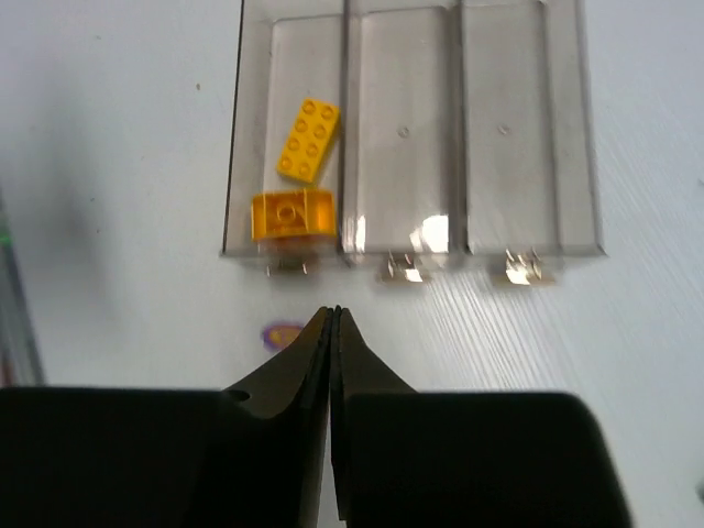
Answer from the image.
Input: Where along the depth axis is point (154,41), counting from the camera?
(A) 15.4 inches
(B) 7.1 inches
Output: A
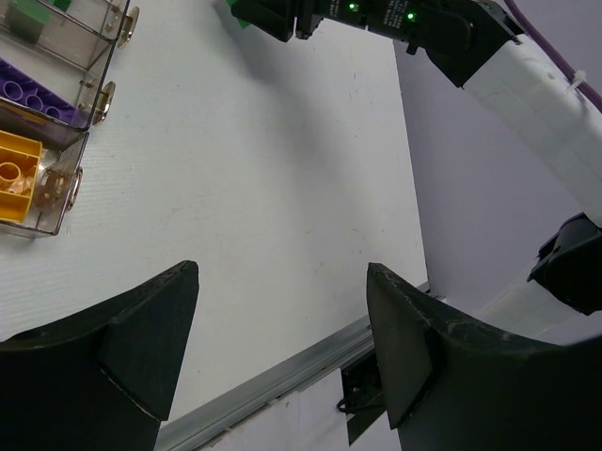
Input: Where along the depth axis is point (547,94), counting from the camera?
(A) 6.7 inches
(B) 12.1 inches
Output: B
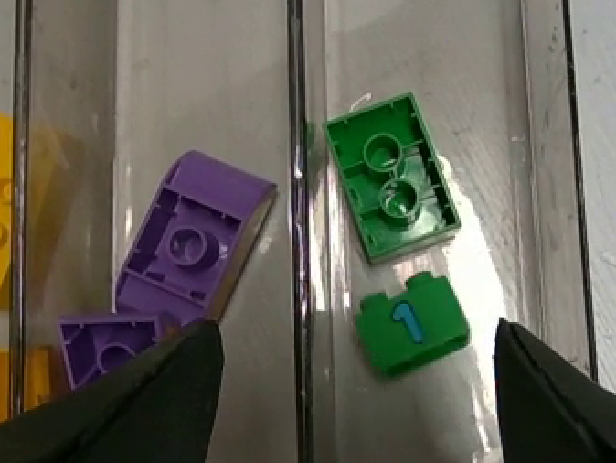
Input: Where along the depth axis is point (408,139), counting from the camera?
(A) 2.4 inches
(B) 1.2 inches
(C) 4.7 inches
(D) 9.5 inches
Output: D
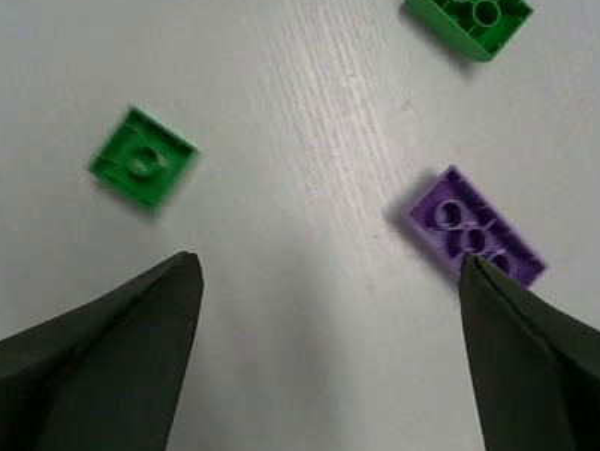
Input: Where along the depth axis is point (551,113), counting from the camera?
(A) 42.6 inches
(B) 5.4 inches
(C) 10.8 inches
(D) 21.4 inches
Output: C
